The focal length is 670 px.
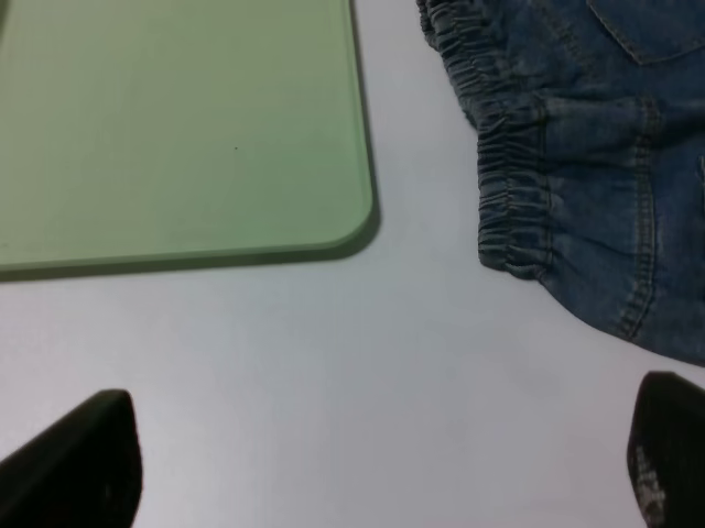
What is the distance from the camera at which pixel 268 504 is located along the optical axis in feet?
1.062

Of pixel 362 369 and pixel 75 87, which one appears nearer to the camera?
pixel 362 369

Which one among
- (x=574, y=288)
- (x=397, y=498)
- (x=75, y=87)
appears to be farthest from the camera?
(x=75, y=87)

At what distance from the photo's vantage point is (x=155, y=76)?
46.5cm

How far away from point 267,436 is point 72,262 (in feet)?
0.509

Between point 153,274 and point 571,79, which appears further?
point 571,79

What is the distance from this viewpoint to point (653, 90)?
446mm

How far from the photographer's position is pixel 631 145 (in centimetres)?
43.1

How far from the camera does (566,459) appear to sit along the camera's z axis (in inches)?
13.24

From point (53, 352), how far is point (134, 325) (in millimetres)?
44

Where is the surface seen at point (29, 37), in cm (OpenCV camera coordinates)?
(-23.0, -16.0, 48.3)

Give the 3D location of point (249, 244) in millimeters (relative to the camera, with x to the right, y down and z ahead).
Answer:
(-61, -10, 397)

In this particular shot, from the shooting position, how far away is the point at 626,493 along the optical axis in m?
0.328

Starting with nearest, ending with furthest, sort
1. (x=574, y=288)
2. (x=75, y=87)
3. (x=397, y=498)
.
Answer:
(x=397, y=498) < (x=574, y=288) < (x=75, y=87)

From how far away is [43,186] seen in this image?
0.417 meters

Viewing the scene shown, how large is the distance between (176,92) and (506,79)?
22.3 cm

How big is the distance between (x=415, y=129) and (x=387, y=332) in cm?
15.0

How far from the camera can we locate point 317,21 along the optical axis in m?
0.496

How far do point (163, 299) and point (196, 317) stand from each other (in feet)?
0.074

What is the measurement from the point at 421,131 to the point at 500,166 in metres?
0.058

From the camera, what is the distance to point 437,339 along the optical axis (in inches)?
14.52

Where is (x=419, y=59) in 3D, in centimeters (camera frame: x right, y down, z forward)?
(4.8, -14.4, 47.8)

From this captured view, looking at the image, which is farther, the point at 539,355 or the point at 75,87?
the point at 75,87
